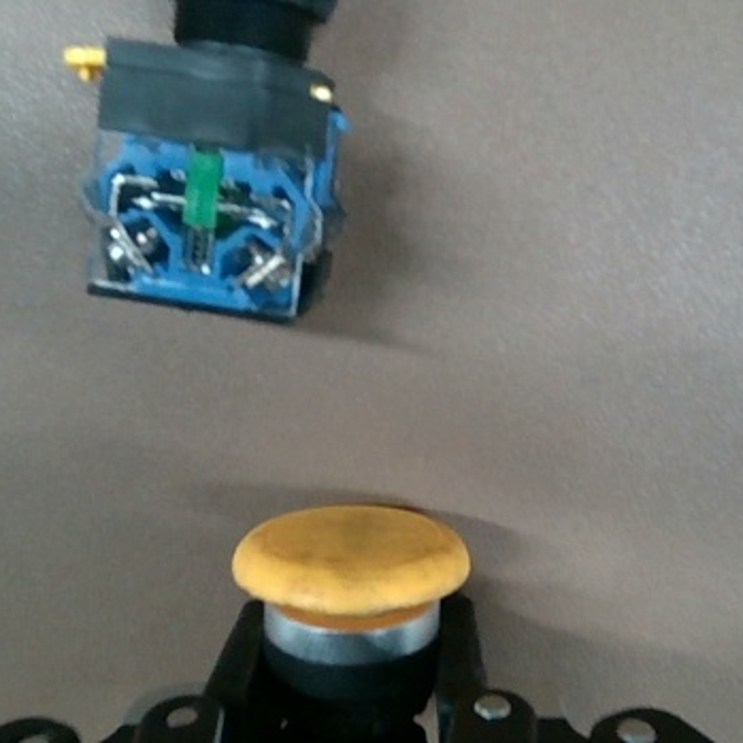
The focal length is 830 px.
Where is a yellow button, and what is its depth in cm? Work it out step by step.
Pixel: (356, 563)
Endpoints: (235, 575), (466, 557)
Size in pixels = √((466 - 235)² + (575 - 557)²) = 232 px
Real size ≈ 3.8 cm
Distance = focal length · real size / size in pixels = 830 · 3.8 / 232 = 13.6 cm
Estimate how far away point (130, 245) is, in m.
0.124
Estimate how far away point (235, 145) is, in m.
0.121
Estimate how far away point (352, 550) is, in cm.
13.4
